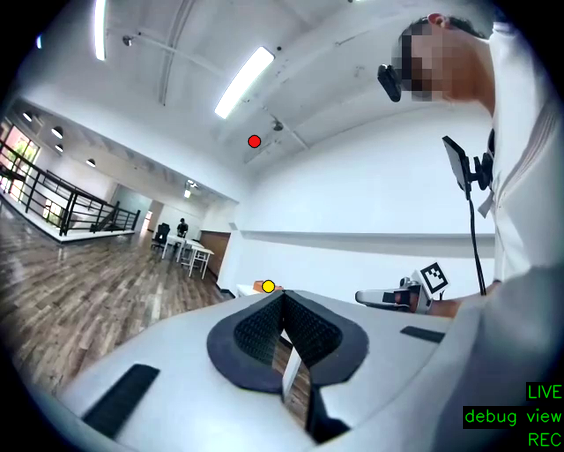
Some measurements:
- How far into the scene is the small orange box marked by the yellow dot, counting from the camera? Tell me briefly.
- Roughly 1.14 m.
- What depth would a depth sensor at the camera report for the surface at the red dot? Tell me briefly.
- Maybe 2.67 m.
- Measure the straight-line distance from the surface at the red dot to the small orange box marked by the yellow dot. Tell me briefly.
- roughly 2.93 m
